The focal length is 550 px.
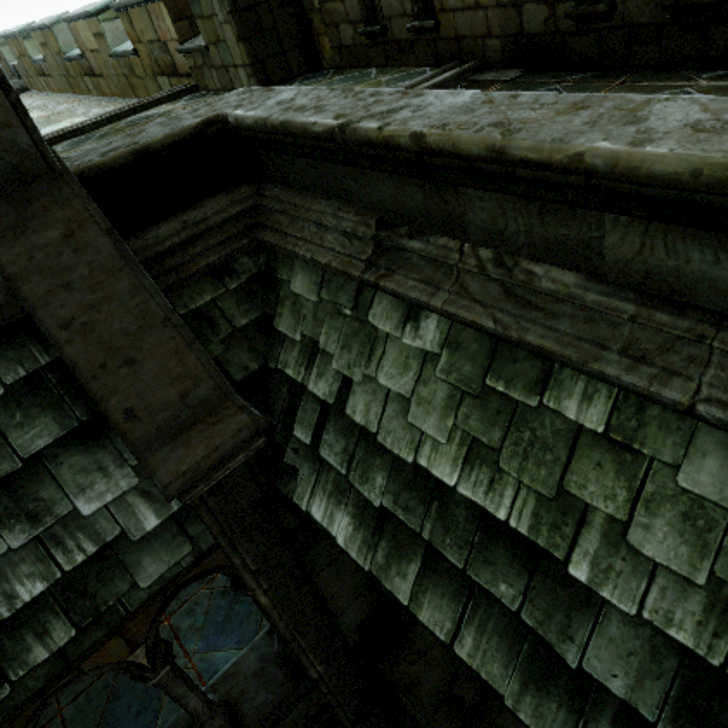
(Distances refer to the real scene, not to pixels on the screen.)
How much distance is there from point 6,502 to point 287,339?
210 centimetres

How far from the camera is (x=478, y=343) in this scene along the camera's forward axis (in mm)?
3079

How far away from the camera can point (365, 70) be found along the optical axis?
7.46 metres

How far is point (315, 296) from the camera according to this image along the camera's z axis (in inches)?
163

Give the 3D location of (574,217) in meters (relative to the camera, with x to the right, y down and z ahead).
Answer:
(1.03, -0.72, 2.57)

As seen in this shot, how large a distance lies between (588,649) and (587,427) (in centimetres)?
97

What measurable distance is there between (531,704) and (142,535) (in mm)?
2684

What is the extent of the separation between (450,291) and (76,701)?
706cm

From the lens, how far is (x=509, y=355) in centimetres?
293

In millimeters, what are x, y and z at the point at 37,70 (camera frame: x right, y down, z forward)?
(-10075, -9154, 16942)

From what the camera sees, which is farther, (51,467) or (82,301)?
(51,467)

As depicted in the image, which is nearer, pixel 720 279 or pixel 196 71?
pixel 720 279

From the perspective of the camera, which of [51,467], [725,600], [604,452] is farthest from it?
[51,467]

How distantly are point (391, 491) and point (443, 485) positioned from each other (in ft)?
1.35

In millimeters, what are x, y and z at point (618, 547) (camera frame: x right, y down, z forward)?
(1141, 806, 2498)

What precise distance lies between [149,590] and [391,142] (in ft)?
10.9

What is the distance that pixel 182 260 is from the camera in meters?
4.51

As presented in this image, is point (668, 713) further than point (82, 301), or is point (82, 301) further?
point (82, 301)

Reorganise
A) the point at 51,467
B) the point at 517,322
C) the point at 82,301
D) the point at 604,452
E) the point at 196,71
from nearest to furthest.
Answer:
1. the point at 604,452
2. the point at 517,322
3. the point at 82,301
4. the point at 51,467
5. the point at 196,71

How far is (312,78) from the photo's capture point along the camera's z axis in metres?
7.87

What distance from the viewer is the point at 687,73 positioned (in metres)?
4.47

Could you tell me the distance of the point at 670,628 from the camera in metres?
2.33

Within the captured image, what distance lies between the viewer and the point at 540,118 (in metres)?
2.57
